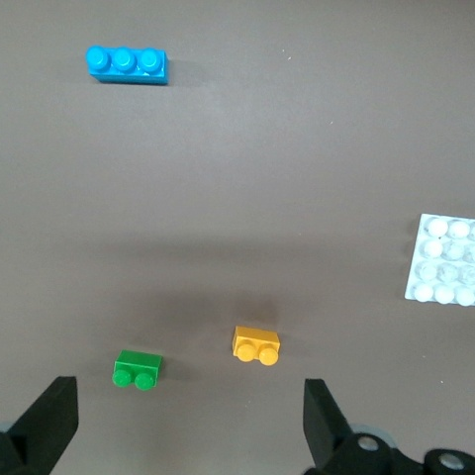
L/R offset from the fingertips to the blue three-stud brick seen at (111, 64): 120 millimetres left
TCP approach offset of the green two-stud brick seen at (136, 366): 370 millimetres
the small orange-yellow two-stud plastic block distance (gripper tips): 393 millimetres
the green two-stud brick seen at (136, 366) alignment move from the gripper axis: 106 millimetres left, 149 millimetres down
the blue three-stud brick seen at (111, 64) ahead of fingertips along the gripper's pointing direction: 327 millimetres
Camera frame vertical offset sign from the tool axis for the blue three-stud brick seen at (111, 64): Up
